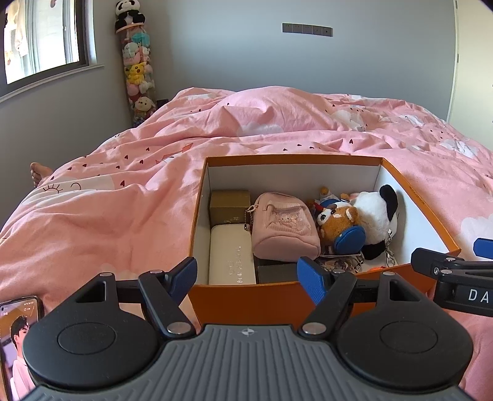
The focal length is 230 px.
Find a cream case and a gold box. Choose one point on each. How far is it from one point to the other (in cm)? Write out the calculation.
Cream case: at (231, 256), depth ≈ 29.4 cm
Gold box: at (229, 203), depth ≈ 33.0 cm
Difference across the image ≈ 6.9 cm
Depth difference = 33.0 − 29.4 = 3.6 cm
Total distance = √(difference across the image² + depth difference²) = √(6.9² + 3.6²) = 7.8 cm
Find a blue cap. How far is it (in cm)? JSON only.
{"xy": [350, 240], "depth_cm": 27.5}
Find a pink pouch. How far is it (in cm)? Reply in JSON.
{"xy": [284, 226], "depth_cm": 28.7}
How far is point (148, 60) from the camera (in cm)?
160.0
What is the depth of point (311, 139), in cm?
58.2
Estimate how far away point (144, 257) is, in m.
0.305
